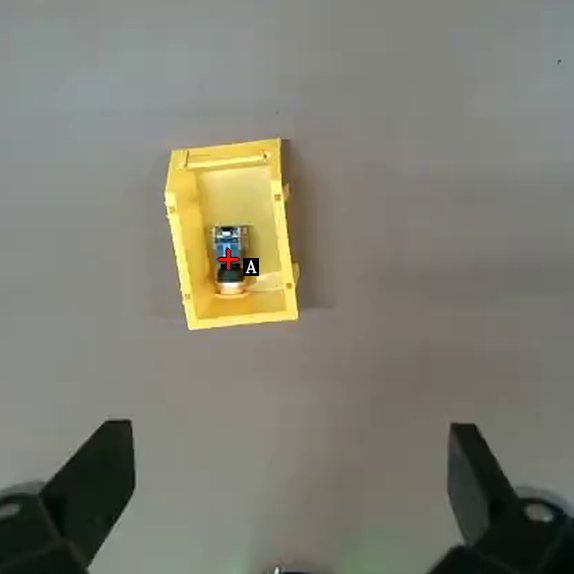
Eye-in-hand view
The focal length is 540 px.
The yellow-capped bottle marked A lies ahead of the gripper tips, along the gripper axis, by 0.407 metres.
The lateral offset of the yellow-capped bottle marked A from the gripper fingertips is 0.097 metres left.
